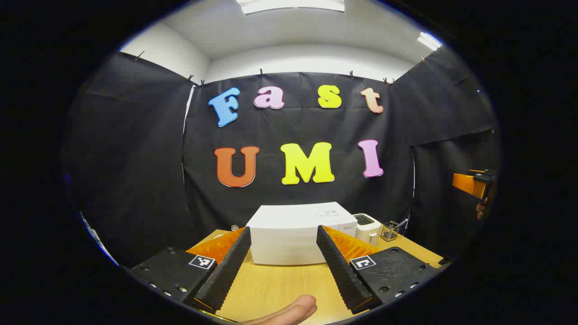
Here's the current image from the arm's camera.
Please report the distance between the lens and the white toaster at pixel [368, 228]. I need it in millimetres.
Approx. 487 millimetres
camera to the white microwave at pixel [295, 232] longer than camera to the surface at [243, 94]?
No
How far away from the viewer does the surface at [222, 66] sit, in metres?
Approx. 1.040 metres
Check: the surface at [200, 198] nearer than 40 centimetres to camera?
No
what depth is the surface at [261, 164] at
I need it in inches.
Approx. 36.2 inches
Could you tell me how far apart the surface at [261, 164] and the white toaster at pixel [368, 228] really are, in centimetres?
Approx. 73.3 centimetres
